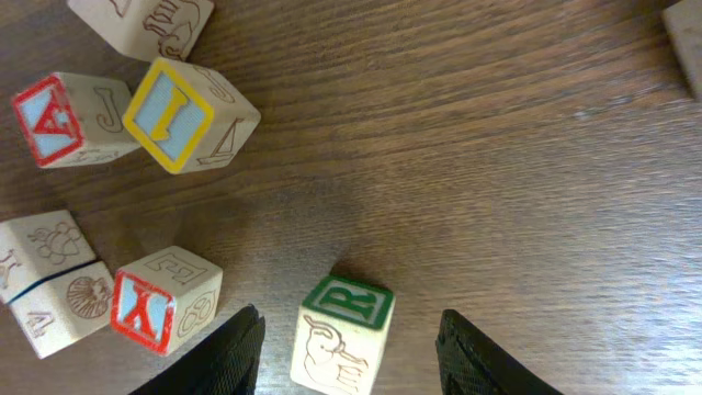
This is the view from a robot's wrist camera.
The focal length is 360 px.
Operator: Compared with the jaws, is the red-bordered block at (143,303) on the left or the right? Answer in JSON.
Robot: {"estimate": "left"}
